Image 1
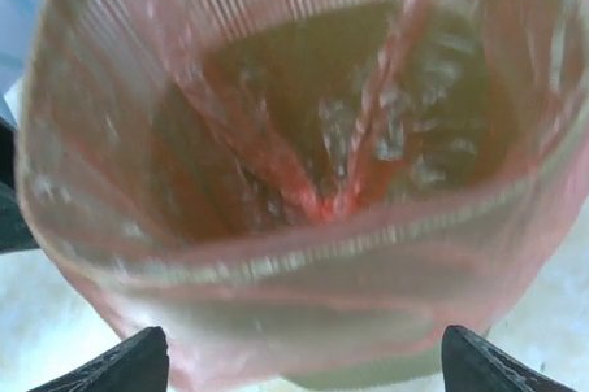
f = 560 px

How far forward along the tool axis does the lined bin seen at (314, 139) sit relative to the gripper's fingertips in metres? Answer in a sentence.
Along the gripper's pointing direction, the lined bin seen at (314, 139) lies ahead of the fingertips by 0.265 m.

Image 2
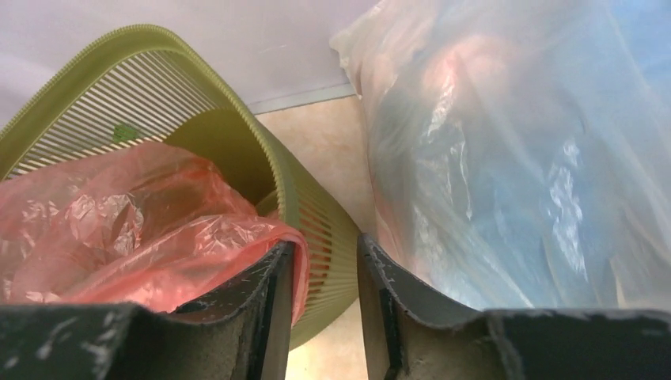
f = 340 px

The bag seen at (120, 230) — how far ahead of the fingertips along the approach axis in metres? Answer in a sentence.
In the pointing direction, the distance still to close between the jaws and the bag seen at (120, 230) is 0.042 m.

